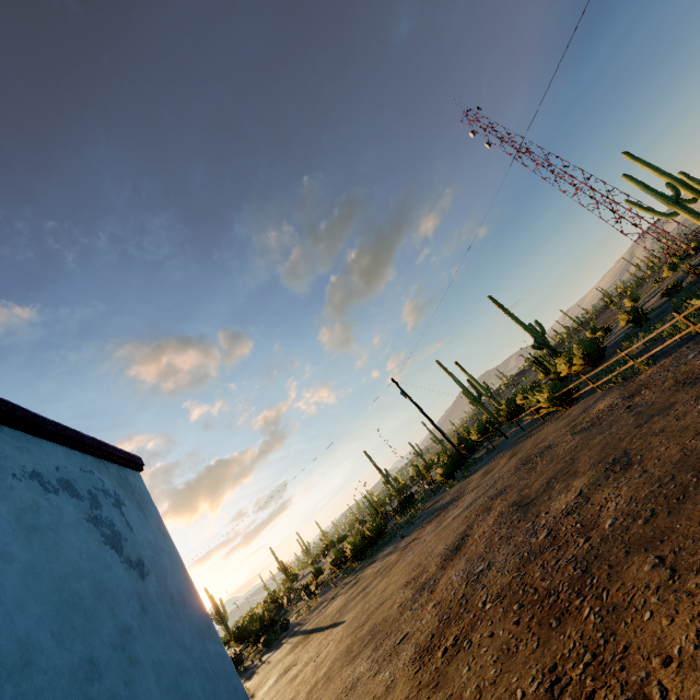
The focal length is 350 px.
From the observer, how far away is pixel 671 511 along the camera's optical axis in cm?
390

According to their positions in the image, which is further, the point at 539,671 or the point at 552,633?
the point at 552,633

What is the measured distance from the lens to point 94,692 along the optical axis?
2.49m

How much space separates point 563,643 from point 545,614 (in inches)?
25.6

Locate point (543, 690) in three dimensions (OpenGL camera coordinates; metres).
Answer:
(1.72, -3.03, -3.11)

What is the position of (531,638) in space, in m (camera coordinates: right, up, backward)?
(2.00, -3.18, -3.87)

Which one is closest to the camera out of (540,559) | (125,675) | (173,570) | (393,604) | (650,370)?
(125,675)

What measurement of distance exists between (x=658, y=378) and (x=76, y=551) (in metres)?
12.4

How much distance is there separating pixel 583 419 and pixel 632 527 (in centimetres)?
911

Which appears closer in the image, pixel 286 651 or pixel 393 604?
pixel 393 604

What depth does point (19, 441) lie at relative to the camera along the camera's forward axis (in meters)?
3.44

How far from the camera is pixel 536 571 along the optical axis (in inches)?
193

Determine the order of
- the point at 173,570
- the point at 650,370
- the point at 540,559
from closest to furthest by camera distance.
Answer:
the point at 173,570
the point at 540,559
the point at 650,370

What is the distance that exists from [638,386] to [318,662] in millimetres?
12130

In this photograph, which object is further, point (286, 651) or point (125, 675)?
point (286, 651)

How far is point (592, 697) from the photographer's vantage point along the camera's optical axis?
269 cm

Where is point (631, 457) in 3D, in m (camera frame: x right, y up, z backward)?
(4.74, -1.81, -5.89)

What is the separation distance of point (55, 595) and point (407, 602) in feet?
25.7

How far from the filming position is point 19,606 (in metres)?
2.38

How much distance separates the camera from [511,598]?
4871 mm

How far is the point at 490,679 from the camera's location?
3.76 meters

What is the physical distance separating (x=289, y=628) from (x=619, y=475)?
23670 millimetres

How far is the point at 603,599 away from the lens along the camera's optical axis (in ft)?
11.5
